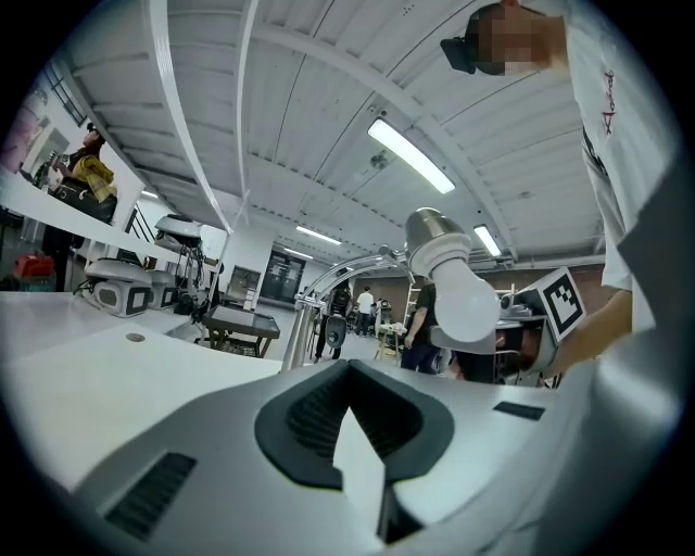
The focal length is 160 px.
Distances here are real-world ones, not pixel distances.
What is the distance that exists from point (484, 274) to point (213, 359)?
5.201m

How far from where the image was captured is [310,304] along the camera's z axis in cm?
25.6

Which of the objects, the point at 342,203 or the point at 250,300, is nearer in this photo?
the point at 342,203

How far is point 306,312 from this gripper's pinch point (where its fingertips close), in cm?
15.6

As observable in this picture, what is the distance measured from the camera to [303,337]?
0.789 feet

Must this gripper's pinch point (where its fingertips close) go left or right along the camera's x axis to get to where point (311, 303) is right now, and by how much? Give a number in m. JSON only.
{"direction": "left", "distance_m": 0.062}

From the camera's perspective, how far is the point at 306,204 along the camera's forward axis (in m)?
3.376

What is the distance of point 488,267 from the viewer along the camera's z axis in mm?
3462

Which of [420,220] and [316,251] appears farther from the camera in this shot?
[316,251]

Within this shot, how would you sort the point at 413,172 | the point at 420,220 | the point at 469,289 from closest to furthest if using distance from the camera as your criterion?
the point at 469,289 < the point at 420,220 < the point at 413,172

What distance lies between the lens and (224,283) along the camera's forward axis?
4.249m

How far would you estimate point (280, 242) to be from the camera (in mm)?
4775

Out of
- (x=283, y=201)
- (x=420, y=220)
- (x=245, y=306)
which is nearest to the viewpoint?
(x=420, y=220)

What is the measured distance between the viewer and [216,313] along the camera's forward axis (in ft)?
3.860

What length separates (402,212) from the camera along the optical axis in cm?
291.6

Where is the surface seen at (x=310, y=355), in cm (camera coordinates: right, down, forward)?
(-54.9, 127.1, 242.4)

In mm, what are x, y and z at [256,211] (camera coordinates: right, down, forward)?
(-2333, -1717, 3904)

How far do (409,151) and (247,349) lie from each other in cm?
251.0

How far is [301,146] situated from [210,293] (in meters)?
2.172

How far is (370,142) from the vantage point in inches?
64.95

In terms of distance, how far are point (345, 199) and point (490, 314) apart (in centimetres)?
310.9

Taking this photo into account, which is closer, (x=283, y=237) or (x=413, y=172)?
(x=413, y=172)

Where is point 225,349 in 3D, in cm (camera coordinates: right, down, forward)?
(-110.3, 68.2, 125.0)

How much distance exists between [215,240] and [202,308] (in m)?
4.341

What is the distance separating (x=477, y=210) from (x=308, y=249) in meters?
4.364

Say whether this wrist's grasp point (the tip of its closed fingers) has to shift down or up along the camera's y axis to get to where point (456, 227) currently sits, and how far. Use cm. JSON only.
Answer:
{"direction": "up", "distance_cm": 9.4}

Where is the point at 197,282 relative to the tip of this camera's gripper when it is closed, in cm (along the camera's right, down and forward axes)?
(-101.5, -0.4, 78.9)
